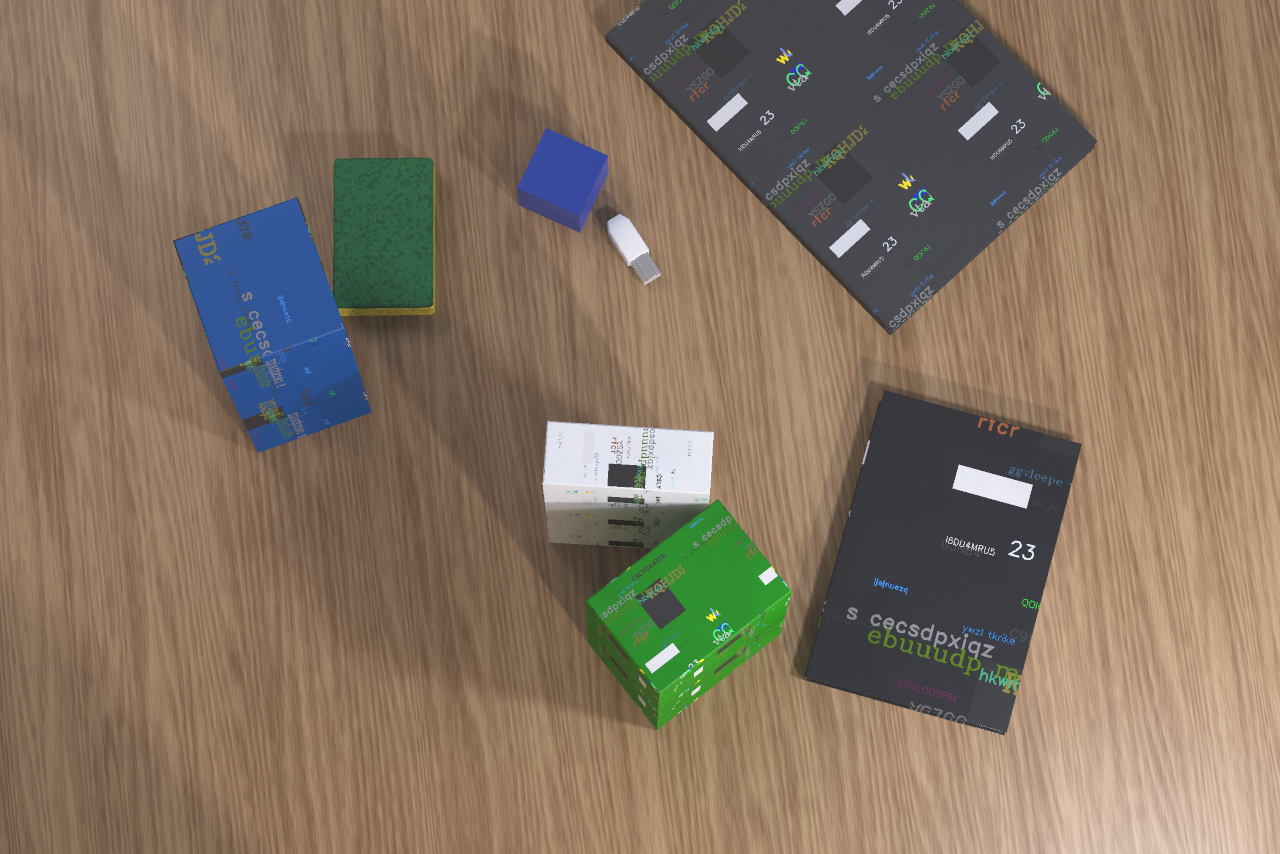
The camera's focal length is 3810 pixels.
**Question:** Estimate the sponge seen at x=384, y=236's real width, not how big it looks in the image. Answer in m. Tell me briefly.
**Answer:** Approximately 0.06 meters.

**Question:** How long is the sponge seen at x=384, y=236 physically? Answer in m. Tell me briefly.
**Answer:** Roughly 0.09 meters at its longest.

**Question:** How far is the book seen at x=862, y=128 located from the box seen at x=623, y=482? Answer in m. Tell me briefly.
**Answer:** Roughly 0.33 meters in a straight line.

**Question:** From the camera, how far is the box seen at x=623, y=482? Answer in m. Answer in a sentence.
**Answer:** I'd say 2.03 meters.

